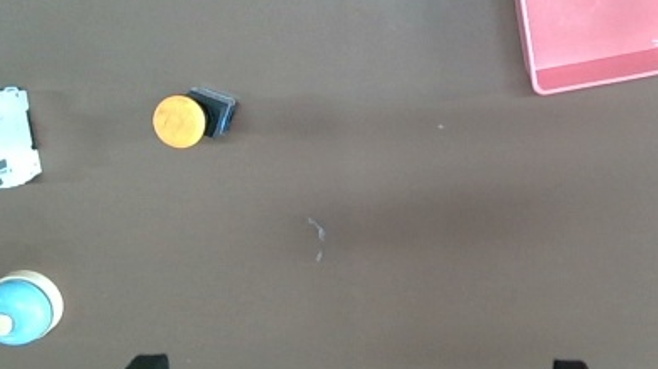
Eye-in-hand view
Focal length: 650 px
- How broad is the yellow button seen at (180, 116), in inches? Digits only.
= 1.6
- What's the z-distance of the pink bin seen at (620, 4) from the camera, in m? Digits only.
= 0.535
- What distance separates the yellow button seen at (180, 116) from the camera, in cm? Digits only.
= 47.2
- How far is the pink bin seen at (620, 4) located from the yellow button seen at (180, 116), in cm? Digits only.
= 35.9
